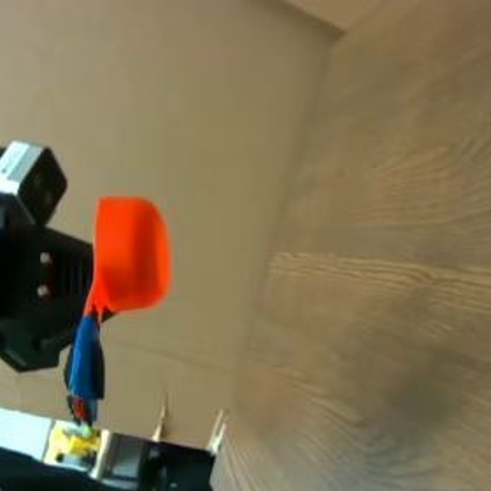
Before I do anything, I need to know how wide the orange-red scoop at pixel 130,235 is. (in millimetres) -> Around 39 millimetres
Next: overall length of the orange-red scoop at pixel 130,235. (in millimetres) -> Around 58 millimetres
